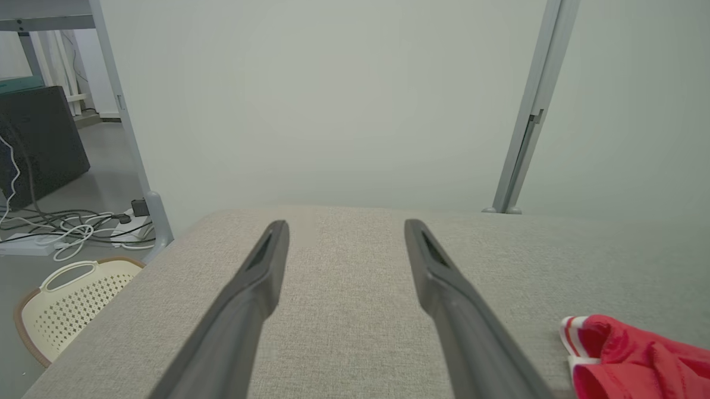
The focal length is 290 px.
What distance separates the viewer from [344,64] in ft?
2.172

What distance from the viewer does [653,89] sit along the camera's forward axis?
2.120ft

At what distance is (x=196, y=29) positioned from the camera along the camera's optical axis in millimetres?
639

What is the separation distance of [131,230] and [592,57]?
1497mm

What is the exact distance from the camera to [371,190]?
2.608 ft

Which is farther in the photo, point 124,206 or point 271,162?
point 124,206

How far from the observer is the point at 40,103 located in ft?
3.686

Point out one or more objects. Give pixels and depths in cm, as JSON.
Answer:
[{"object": "garment", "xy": [646, 360], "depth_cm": 19.3}]

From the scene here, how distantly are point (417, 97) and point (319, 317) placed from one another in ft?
1.870

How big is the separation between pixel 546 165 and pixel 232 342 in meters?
0.871

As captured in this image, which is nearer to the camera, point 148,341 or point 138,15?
point 148,341

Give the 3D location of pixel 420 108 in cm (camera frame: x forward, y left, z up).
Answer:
(69.6, -15.6, 21.7)

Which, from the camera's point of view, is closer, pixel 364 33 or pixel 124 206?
pixel 364 33

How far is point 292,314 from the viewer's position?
281mm

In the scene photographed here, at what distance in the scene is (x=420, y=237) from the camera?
0.094 metres

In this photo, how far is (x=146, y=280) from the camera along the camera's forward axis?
1.117 feet

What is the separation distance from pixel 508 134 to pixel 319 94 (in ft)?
1.549

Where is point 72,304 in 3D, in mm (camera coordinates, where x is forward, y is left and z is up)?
(632, 654, -242)
